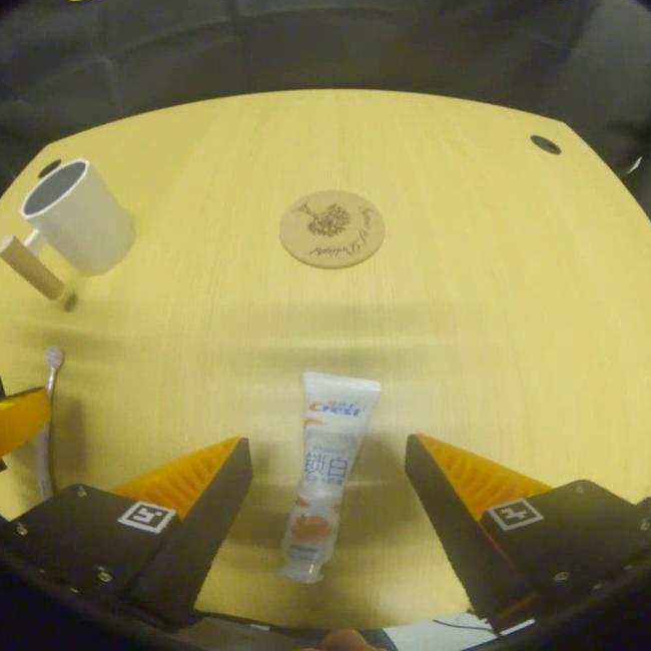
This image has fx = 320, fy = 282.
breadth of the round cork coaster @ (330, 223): 0.098 m
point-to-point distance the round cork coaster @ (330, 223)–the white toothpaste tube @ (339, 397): 0.181 m
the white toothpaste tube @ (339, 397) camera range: 0.197 m
